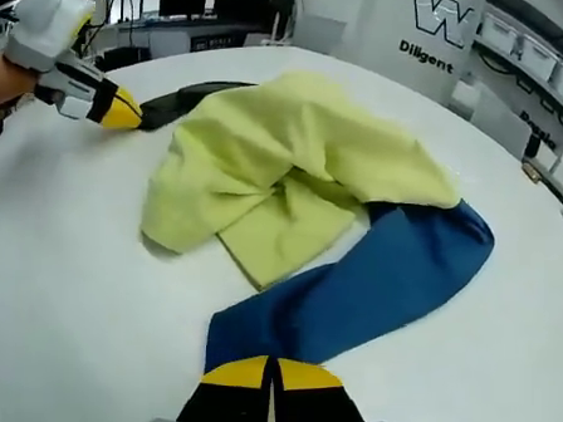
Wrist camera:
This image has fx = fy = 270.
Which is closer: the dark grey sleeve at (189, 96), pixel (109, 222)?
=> pixel (109, 222)
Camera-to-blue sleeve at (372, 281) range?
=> 15.0 centimetres
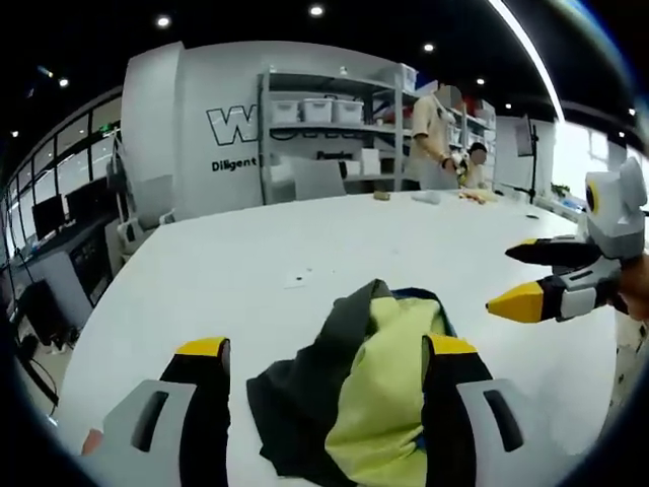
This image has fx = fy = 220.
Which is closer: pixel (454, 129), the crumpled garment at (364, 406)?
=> the crumpled garment at (364, 406)
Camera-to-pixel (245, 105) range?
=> 194.6 centimetres
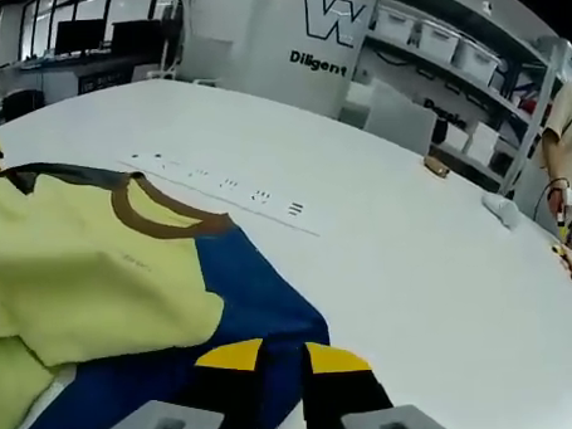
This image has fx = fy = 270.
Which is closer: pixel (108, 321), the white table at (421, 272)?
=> pixel (108, 321)
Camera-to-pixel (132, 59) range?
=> 171.5 centimetres
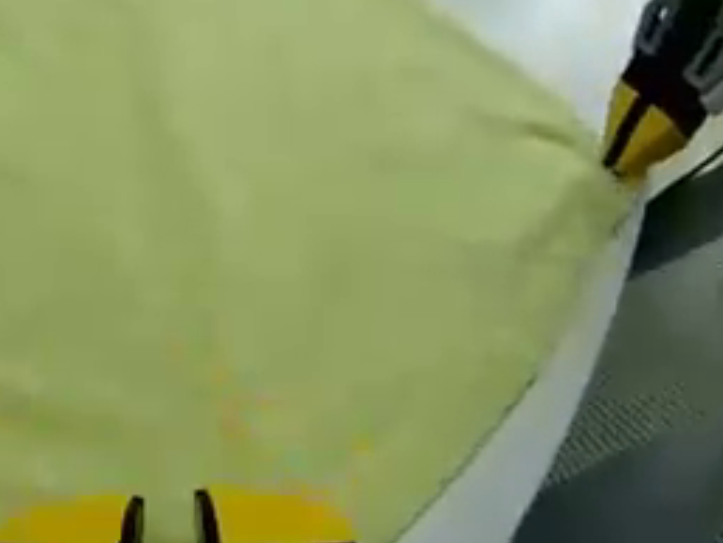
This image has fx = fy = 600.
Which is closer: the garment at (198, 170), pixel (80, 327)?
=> pixel (80, 327)
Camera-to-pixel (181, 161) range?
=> 20.1 centimetres
